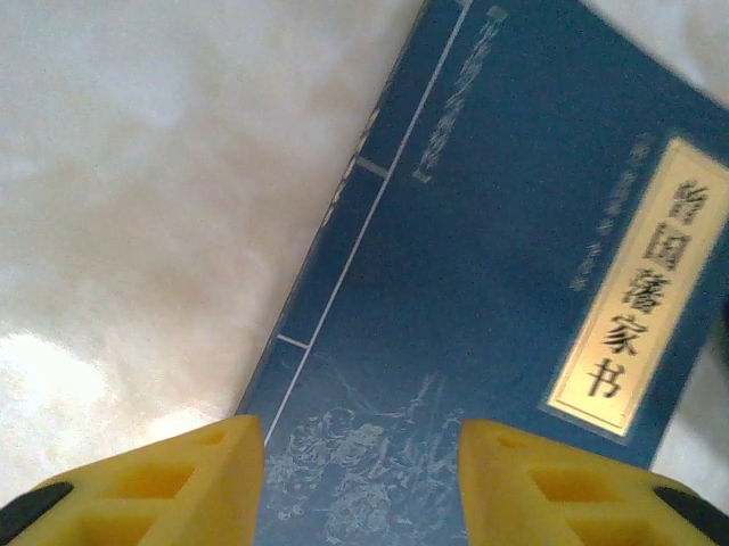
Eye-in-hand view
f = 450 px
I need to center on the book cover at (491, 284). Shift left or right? I'd say right.
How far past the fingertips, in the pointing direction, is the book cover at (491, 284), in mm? I'd say 47 mm.
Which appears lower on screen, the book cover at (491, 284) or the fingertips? The fingertips are lower in the picture.
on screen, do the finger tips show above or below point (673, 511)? The finger tips appear above point (673, 511) in the camera image.
